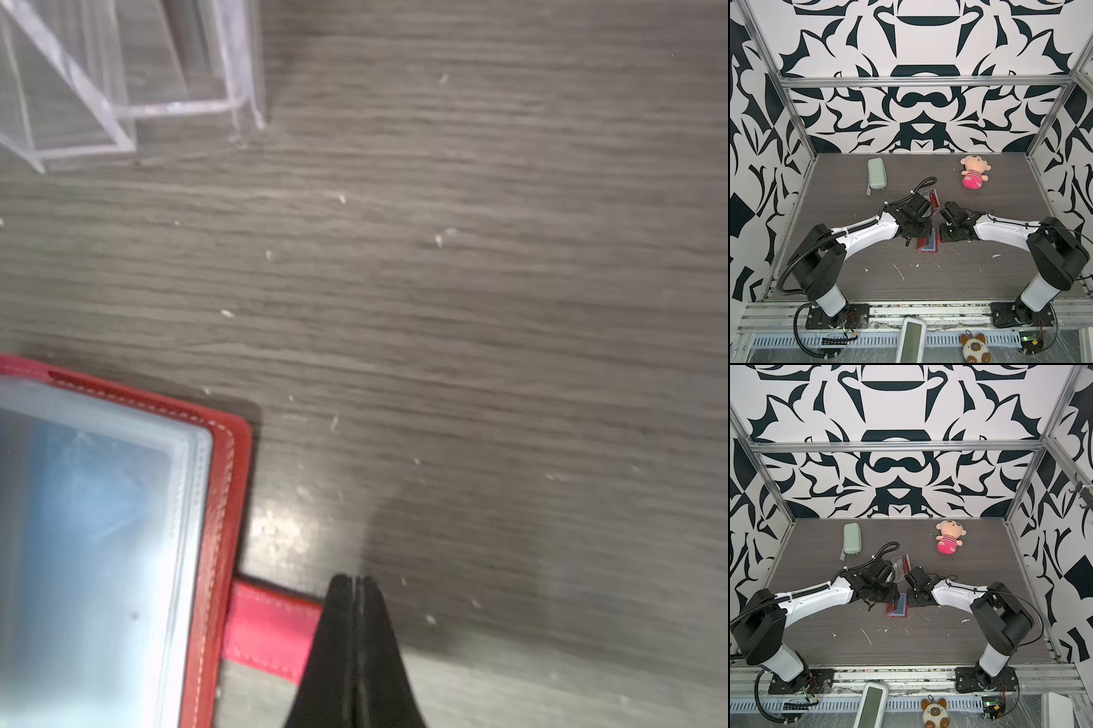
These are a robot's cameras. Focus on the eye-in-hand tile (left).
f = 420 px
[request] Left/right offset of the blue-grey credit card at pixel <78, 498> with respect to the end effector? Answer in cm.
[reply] 7.0 centimetres to the left
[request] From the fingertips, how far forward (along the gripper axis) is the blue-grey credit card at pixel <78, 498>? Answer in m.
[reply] 0.019 metres
